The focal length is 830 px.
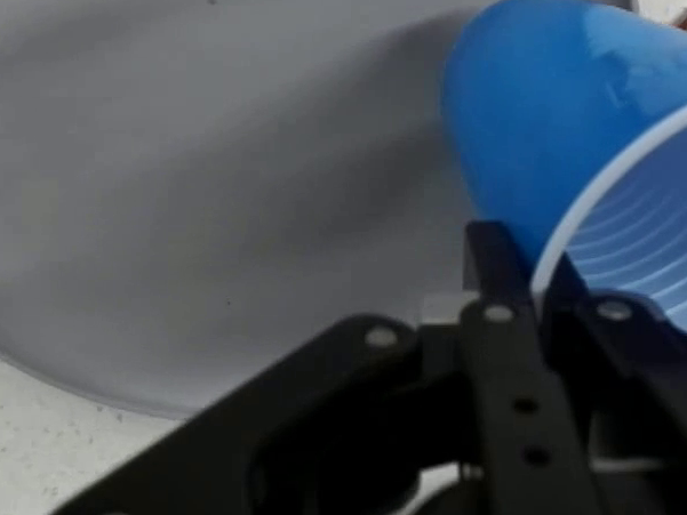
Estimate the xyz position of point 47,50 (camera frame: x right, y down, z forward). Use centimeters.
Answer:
(-9.5, -6.7, 26.6)

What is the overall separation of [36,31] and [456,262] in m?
0.176

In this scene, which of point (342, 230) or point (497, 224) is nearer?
point (497, 224)

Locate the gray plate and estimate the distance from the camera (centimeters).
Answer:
(133,105), 28.1 centimeters

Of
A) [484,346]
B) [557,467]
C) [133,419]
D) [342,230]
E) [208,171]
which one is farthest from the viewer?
[133,419]

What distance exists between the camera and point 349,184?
0.309m

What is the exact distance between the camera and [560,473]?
8.6cm

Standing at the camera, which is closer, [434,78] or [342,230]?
[434,78]

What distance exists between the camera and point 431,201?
1.039ft

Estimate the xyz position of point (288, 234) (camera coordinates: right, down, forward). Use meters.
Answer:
(-0.021, -0.009, 0.318)

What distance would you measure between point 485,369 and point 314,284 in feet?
0.749

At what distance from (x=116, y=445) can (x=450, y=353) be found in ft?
0.934

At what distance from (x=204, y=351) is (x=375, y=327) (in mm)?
233

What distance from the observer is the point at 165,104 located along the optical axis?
0.925ft

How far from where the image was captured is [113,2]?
26.0 cm

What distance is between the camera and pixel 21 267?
310 millimetres

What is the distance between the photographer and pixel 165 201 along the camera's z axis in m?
0.304

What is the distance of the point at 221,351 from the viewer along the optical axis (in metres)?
0.346
